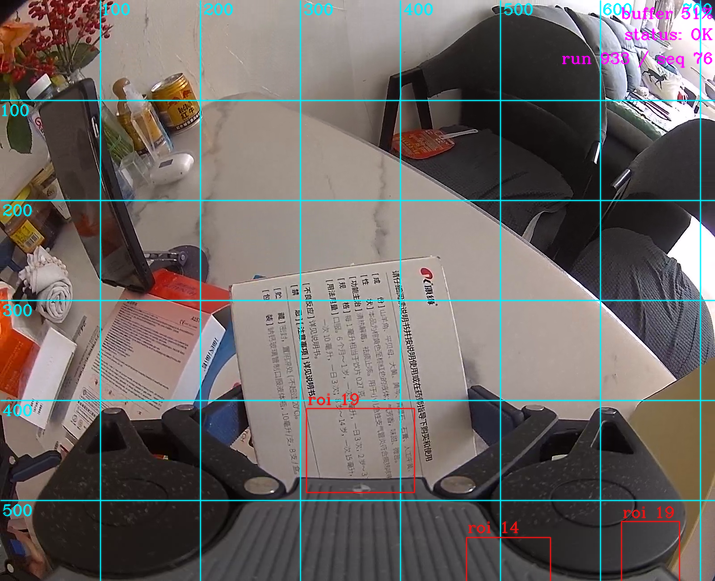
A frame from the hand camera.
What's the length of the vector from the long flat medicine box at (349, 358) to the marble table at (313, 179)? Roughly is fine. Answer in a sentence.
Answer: The distance separating the long flat medicine box at (349, 358) and the marble table at (313, 179) is roughly 0.26 metres.
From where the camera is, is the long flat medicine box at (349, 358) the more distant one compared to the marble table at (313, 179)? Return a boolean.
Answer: False
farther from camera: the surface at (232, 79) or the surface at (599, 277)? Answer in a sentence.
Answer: Between the surface at (599, 277) and the surface at (232, 79), the one that lies farther from the camera is the surface at (599, 277).
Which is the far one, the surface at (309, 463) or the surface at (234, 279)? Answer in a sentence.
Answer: Comparing how far the surface at (309, 463) and the surface at (234, 279) are from the camera, the farther is the surface at (234, 279).
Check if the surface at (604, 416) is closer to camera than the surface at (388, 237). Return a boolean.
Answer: True
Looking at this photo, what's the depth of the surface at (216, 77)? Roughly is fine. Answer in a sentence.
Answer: Measured from the camera, the surface at (216, 77) is 0.44 metres away.
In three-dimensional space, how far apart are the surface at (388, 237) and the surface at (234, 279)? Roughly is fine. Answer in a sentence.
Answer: The surface at (388, 237) and the surface at (234, 279) are 0.13 metres apart.
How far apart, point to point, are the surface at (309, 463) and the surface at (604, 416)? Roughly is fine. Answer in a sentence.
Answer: The vector from the surface at (309, 463) to the surface at (604, 416) has a length of 0.10 metres.
